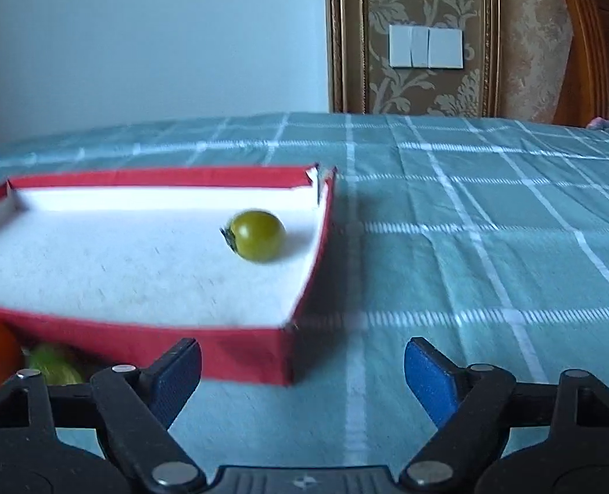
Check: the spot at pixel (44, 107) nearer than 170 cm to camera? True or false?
true

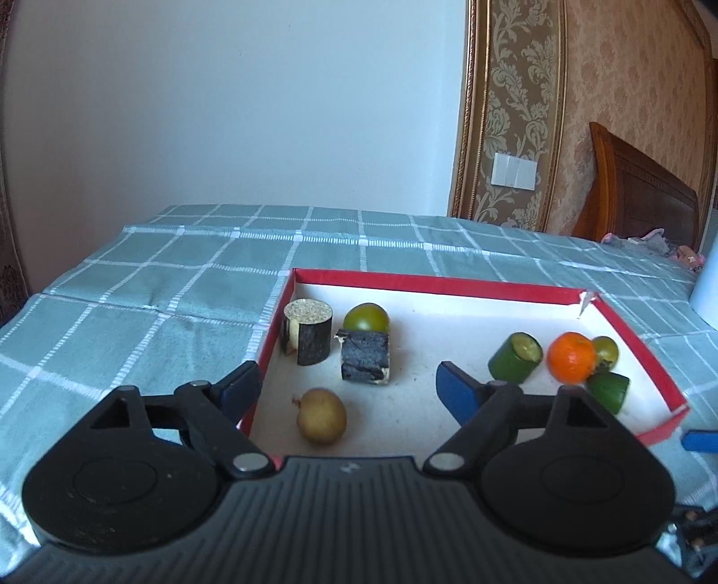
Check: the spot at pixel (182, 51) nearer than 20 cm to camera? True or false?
false

